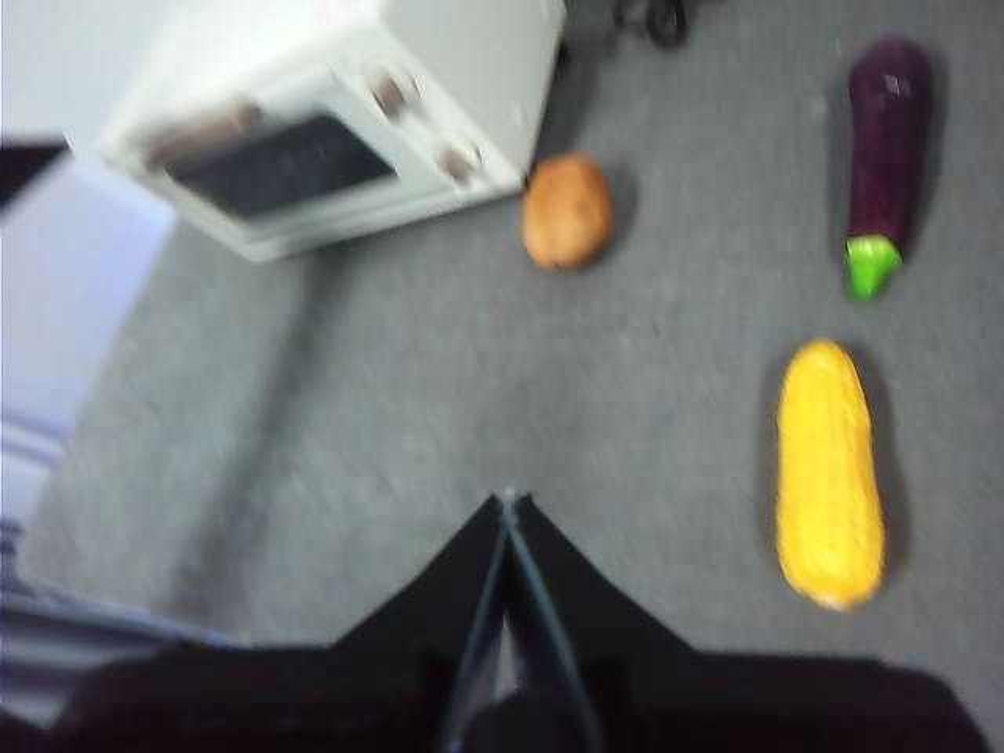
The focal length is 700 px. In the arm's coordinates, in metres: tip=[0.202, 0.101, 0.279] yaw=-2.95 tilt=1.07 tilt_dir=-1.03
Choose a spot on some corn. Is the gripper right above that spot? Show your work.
Corn: pixel (832, 537)
Going straight down, the gripper lands at: (820, 717)
Offset right in the image: about 0.030 m
Offset up in the image: about 0.065 m
Image right, in the arm's axes = (cos(yaw), sin(yaw)) = (cos(-2.95), sin(-2.95)) = (-0.982, -0.190)
Image up, in the arm's axes = (-sin(yaw), cos(yaw)) = (0.190, -0.982)
Move = offset right * image right + offset up * image up = 0.030 * (-0.982, -0.190) + 0.065 * (0.190, -0.982) = (-0.017, -0.070) m
Goal = tip + move = (0.202, 0.101) + (-0.017, -0.070) = (0.185, 0.031) m
Distance to move = sqrt((-0.017)^2 + (-0.070)^2) = 0.072 m
Lined up (within 0.02 m)? 0.072 >= 0.02, so no
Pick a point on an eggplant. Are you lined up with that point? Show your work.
Eggplant: pixel (890, 85)
Going straight down, the gripper lands at: (820, 717)
Offset right in the image: about 0.121 m
Offset up in the image: about 0.303 m
Image right, in the arm's axes = (cos(yaw), sin(yaw)) = (cos(-2.95), sin(-2.95)) = (-0.982, -0.190)
Image up, in the arm's axes = (-sin(yaw), cos(yaw)) = (0.190, -0.982)
Move = offset right * image right + offset up * image up = 0.121 * (-0.982, -0.190) + 0.303 * (0.190, -0.982) = (-0.061, -0.321) m
Goal = tip + move = (0.202, 0.101) + (-0.061, -0.321) = (0.141, -0.220) m
Distance to move = sqrt((-0.061)^2 + (-0.321)^2) = 0.327 m
Lined up (within 0.02 m)? 0.327 >= 0.02, so no
